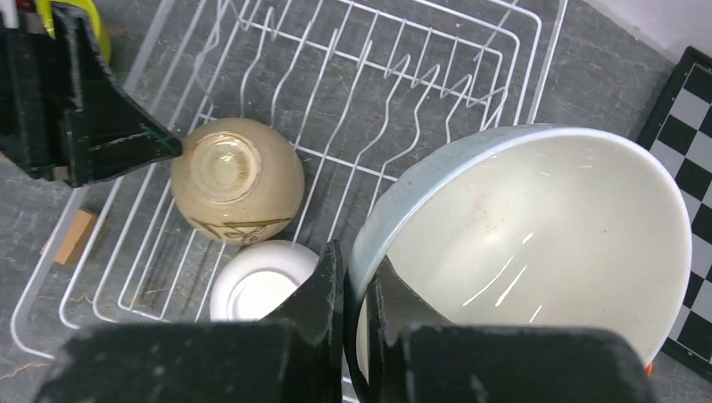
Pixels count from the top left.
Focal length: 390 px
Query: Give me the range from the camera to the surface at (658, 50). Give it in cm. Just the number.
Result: 44.7
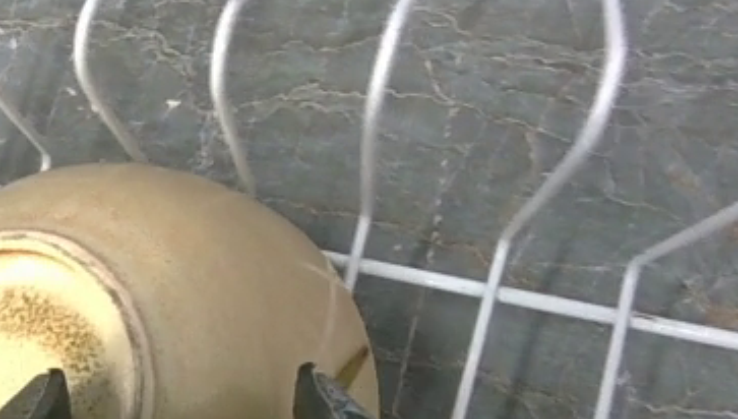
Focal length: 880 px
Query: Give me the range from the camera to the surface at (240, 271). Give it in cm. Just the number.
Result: 16.4
